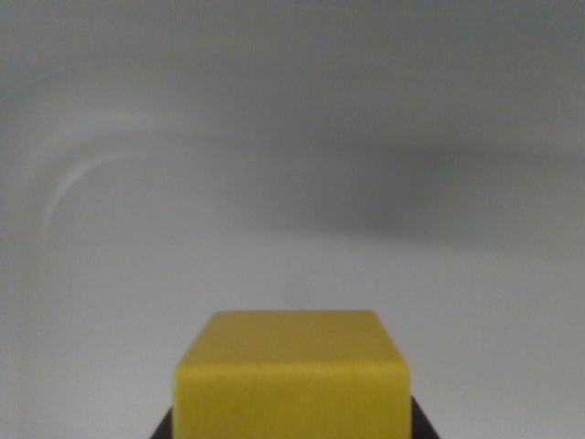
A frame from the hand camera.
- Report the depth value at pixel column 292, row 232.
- 10 inches
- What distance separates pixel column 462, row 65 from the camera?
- 9 inches
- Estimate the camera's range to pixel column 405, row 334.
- 10 inches
